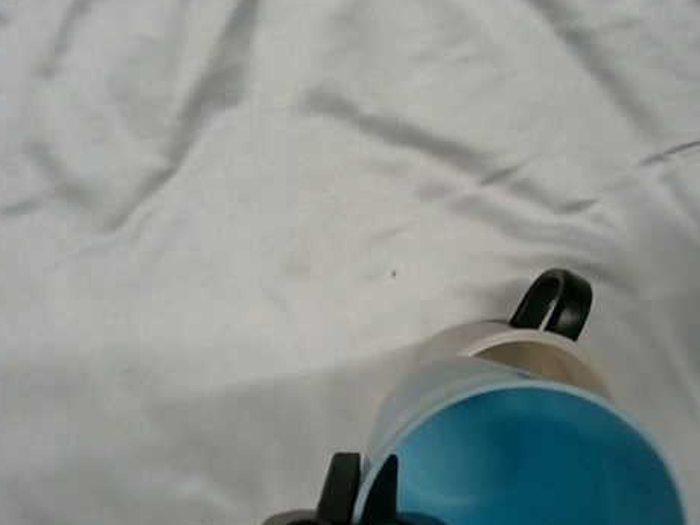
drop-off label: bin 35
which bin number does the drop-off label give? The drop-off label says bin 35.
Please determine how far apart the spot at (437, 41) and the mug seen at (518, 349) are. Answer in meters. 0.176
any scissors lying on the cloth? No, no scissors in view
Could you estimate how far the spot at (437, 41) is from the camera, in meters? 0.331
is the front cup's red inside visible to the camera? The inside of the front cup is visible, but it's blue, not red.
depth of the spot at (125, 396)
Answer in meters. 0.336
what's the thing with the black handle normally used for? Holding drinks
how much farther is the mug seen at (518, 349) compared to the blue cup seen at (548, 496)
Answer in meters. 0.104
